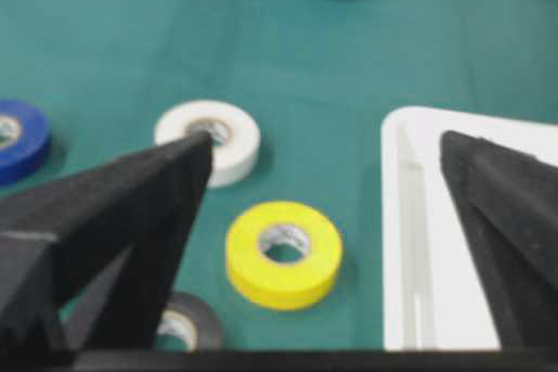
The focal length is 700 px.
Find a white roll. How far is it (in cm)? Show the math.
Location: (234, 159)
Edge pixels: (175, 106), (251, 169)
Size in the image = sqrt((251 - 175)^2 + (169 - 106)^2) = 99 px
Physical size ≈ 7.5 cm
Depth = focal length * physical size / size in the image = 700 * 7.5 / 99 = 53.0 cm
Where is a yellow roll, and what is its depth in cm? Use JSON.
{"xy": [283, 280], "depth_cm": 43.7}
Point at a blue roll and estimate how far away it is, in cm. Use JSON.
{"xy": [27, 155], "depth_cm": 47.8}
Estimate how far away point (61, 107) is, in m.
0.544
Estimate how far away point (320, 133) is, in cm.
56.8
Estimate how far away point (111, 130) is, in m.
0.533
